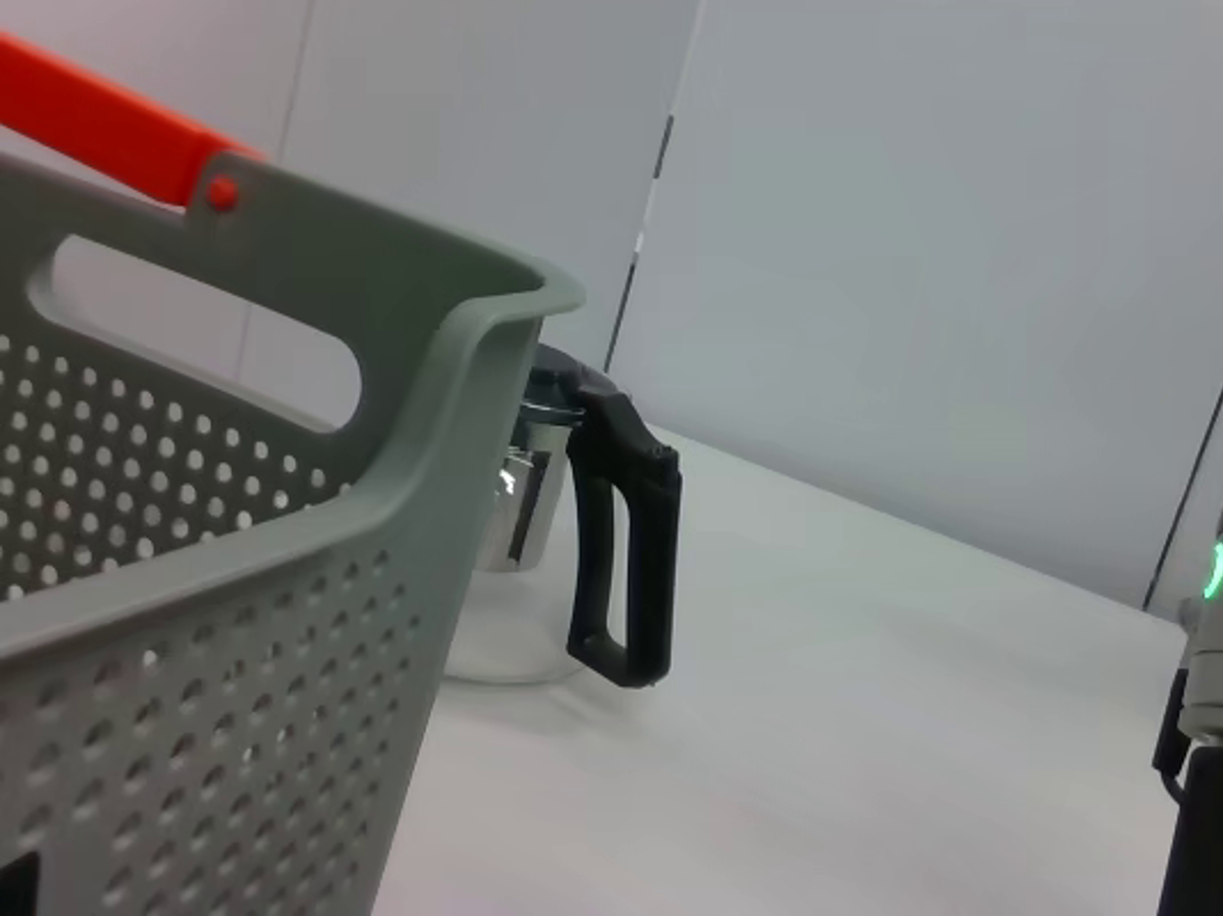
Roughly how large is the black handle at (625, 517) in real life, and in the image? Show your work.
True size ≈ 10.9 cm
Edge pixels: (625, 395), (625, 685)
Size in the image = 685 - 395 = 290 px
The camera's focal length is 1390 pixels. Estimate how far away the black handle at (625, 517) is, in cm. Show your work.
Distance = focal length * true size / size in the image = 1390 * 10.9 / 290 = 52.2 cm
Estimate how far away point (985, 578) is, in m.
0.820
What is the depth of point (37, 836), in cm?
20.6
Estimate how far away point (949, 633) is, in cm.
71.7
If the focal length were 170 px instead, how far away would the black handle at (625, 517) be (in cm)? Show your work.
Distance = focal length * true size / size in the image = 170 * 10.9 / 290 = 6.4 cm
